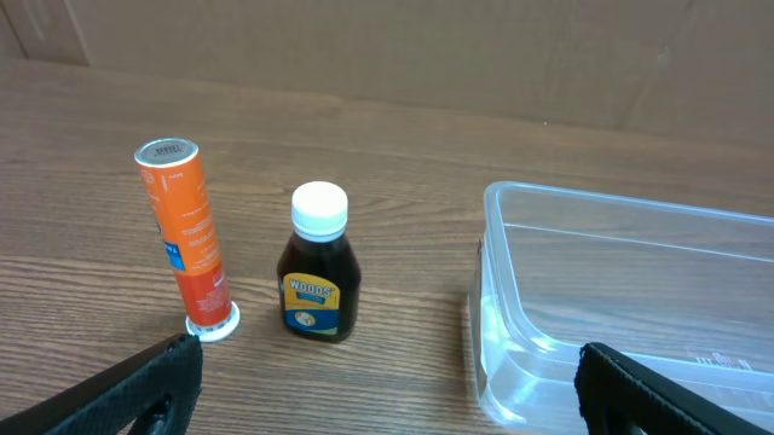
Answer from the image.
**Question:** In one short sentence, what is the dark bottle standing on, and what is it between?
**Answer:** The dark bottle is on the wooden surface, between the orange tube and the clear plastic container.

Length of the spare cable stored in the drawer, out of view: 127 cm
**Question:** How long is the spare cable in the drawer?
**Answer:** 127 cm

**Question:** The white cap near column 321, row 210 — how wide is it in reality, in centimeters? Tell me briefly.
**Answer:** Close to 2.9 centimetres.

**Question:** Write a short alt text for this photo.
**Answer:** Orange tube, dark bottle and clear bin on wood

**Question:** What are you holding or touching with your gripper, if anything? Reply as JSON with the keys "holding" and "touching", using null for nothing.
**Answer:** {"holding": null, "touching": null}

